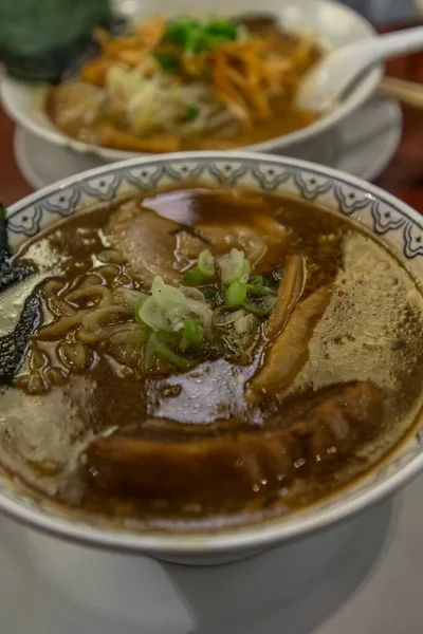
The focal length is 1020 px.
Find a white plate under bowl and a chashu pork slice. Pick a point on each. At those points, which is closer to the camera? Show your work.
White plate under bowl: at (326, 149), depth ≈ 57.2 cm
Chashu pork slice: at (241, 451), depth ≈ 37.3 cm
Compare the depths: 37.3 < 57.2
Answer: chashu pork slice
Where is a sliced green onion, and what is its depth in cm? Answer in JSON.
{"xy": [169, 352], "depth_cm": 40.4}
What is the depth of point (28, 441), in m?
0.389
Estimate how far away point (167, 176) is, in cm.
48.1
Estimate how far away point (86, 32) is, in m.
0.673
